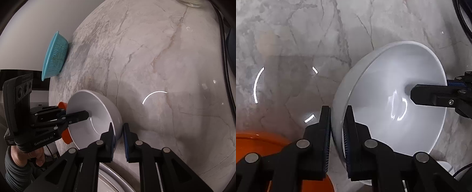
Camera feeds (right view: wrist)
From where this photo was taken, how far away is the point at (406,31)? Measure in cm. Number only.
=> 15.4
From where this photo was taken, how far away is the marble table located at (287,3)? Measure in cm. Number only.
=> 11.2
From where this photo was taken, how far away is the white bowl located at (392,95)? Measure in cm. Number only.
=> 15.6
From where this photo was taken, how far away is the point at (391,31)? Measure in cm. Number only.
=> 14.8
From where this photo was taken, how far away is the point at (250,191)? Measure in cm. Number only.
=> 4.8
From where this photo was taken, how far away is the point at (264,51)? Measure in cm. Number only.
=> 11.3
